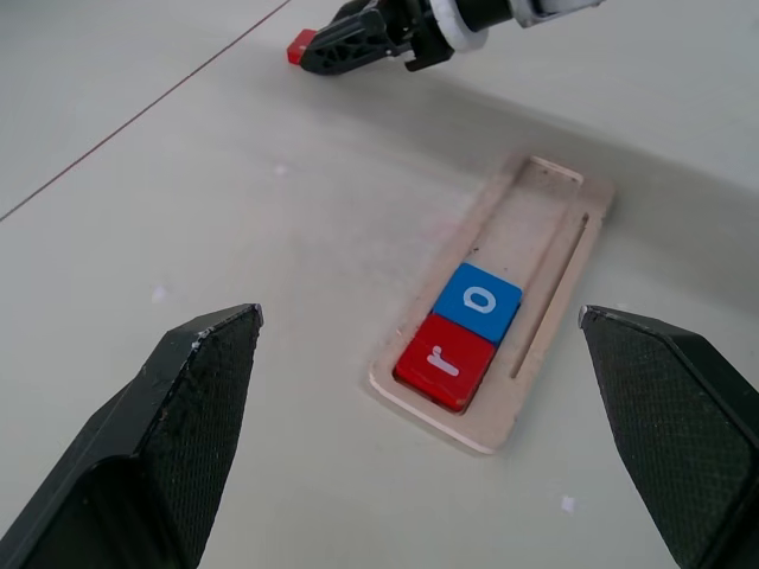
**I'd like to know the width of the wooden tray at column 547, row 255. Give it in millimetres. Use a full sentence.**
From the image, the width of the wooden tray at column 547, row 255 is estimated at 62 millimetres.

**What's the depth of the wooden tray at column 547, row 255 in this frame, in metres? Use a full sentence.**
The wooden tray at column 547, row 255 is at a depth of 0.224 metres.

